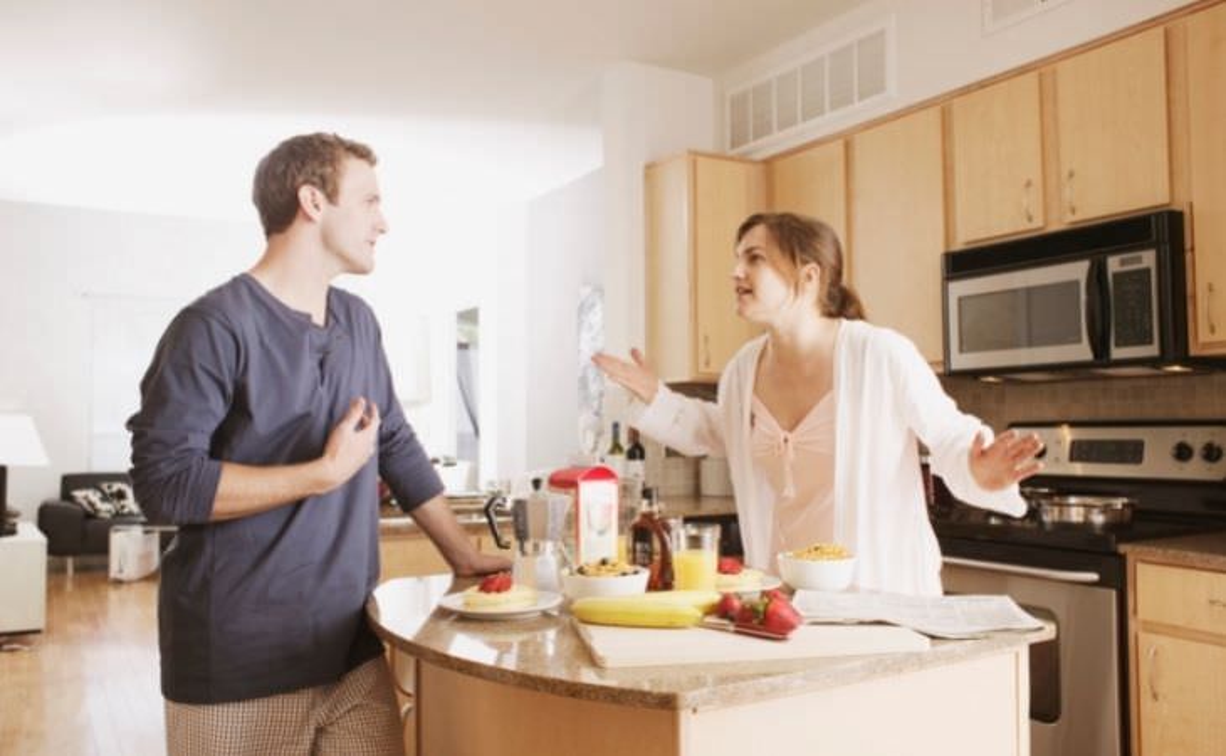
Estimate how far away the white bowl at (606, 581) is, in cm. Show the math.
Edge pixels: (563, 586), (649, 578)
Physical span ~ 13.1 cm
Span in the image = sqrt((649 - 563)**2 + (586 - 578)**2) = 86 px
Focal length ~ 1040 px
Distance from the camera = focal length * physical span / span in the image = 1040 * 13.1 / 86 = 158.4 cm
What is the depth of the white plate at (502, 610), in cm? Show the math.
Edge pixels: (438, 606), (559, 605)
Physical span ~ 17.7 cm
Span in the image = sqrt((559 - 438)**2 + (606 - 605)**2) = 121 px
Distance from the camera = focal length * physical span / span in the image = 1040 * 17.7 / 121 = 152.1 cm
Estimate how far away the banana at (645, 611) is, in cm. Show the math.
Edge pixels: (570, 611), (705, 611)
Physical span ~ 18.4 cm
Span in the image = 705 - 570 = 135 px
Distance from the camera = focal length * physical span / span in the image = 1040 * 18.4 / 135 = 141.7 cm
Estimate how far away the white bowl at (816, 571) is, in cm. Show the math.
Edge pixels: (777, 570), (854, 575)
Physical span ~ 12.3 cm
Span in the image = sqrt((854 - 777)**2 + (575 - 570)**2) = 77 px
Distance from the camera = focal length * physical span / span in the image = 1040 * 12.3 / 77 = 166.1 cm
